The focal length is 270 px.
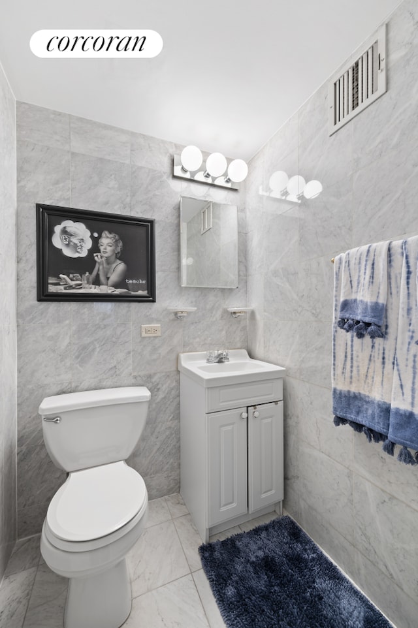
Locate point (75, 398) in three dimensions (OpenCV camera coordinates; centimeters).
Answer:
(-70, 45, 141)

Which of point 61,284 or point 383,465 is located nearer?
point 383,465

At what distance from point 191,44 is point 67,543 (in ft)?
6.63

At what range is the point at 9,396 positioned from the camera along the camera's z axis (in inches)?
52.4

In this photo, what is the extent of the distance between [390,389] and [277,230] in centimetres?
113

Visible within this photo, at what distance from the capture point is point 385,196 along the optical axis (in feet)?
3.48

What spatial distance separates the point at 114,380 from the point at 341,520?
138cm

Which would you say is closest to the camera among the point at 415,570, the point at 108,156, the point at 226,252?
the point at 415,570

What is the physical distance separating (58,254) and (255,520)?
191 centimetres

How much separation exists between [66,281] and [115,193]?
0.62 meters

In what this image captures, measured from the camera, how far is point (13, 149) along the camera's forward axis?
1413 mm

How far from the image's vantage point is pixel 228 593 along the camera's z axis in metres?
1.14

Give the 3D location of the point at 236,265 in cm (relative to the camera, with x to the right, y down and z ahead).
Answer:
(21, -36, 199)

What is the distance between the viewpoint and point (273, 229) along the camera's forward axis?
1745 millimetres

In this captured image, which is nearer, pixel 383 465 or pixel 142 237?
pixel 383 465

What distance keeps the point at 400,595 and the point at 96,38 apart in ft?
8.38

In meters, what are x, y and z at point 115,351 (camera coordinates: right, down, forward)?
(-0.58, 0.23, 1.64)

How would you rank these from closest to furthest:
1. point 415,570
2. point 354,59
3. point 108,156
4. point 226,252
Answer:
point 415,570, point 354,59, point 108,156, point 226,252

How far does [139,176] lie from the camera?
1.72 m

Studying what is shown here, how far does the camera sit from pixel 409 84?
98cm

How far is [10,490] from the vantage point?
1.35 m

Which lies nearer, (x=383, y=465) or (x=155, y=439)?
(x=383, y=465)

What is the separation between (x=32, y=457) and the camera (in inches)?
57.6
